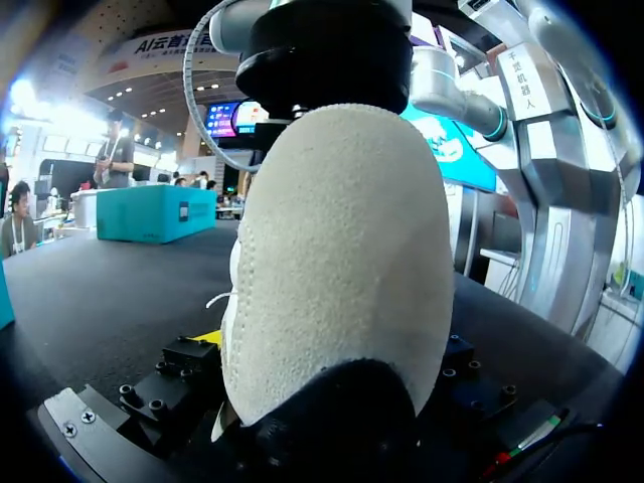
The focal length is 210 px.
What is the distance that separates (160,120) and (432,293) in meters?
7.632

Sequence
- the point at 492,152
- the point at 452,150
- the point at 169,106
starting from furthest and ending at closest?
the point at 169,106
the point at 452,150
the point at 492,152

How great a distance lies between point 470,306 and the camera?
0.731ft

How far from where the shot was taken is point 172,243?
42.3 cm

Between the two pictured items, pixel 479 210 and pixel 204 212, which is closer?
pixel 204 212

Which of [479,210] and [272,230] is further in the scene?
[479,210]

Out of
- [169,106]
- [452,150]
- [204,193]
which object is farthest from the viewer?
[169,106]

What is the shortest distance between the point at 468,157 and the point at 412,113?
0.598 meters

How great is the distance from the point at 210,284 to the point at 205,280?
0.015 meters

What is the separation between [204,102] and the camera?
4.998 meters

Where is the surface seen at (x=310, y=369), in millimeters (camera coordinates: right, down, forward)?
(-2, 28, 43)

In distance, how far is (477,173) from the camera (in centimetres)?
136.8

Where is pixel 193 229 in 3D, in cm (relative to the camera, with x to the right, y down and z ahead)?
(-38.5, -4.9, 56.6)

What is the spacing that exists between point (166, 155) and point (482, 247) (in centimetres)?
736.4

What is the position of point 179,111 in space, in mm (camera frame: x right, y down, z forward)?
(-4321, -4145, 4475)

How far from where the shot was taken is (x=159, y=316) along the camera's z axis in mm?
146

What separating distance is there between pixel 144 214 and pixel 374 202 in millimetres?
557

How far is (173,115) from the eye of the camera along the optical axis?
4.433 metres

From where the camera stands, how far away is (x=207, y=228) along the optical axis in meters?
0.677

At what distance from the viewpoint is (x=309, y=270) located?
0.046 m

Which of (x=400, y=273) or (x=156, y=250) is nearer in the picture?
(x=400, y=273)

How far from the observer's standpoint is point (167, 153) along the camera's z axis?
4.698 meters

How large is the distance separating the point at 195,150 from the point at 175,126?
128.0cm
